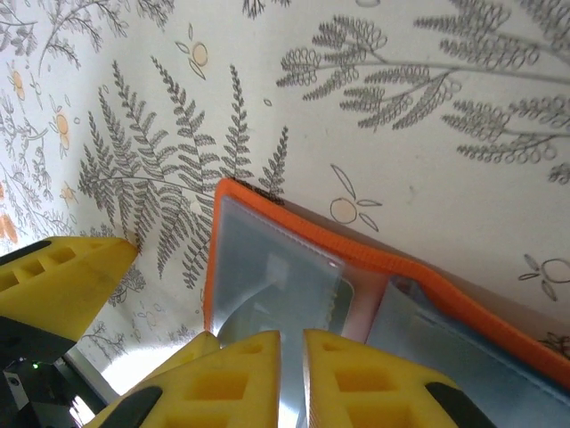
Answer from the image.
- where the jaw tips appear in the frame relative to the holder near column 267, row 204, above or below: below
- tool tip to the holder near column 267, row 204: 4.6cm
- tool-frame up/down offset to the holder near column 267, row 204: 2.5cm up
